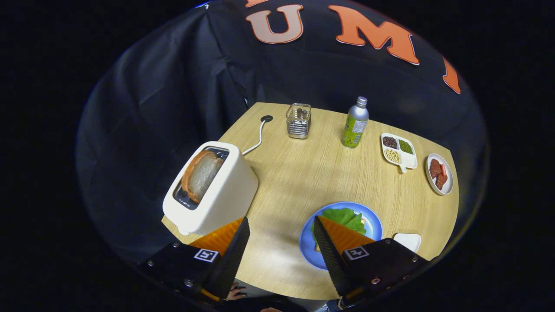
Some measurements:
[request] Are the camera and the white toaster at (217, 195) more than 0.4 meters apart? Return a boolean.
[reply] False
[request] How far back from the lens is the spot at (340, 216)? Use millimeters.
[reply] 300 millimeters.
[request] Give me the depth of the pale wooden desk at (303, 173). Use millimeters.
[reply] 423 millimeters.
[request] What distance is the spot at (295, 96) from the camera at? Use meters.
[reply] 0.782 meters.
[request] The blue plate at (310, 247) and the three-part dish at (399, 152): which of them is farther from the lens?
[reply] The three-part dish.
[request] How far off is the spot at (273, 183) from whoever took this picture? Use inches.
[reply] 16.3 inches.
